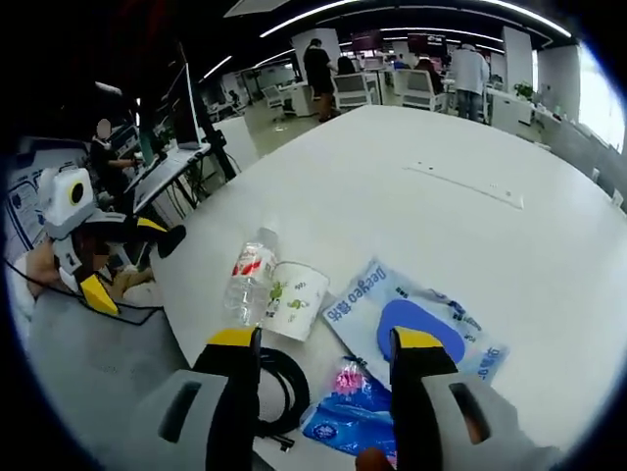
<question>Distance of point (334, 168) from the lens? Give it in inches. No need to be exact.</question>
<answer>19 inches</answer>
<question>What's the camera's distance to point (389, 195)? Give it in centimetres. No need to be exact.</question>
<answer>38 centimetres</answer>
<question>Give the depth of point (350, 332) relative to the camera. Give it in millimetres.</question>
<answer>215 millimetres</answer>
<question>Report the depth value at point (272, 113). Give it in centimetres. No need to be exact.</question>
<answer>416 centimetres</answer>
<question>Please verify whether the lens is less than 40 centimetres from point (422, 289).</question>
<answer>yes</answer>
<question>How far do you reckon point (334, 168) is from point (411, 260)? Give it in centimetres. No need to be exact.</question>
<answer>31 centimetres</answer>
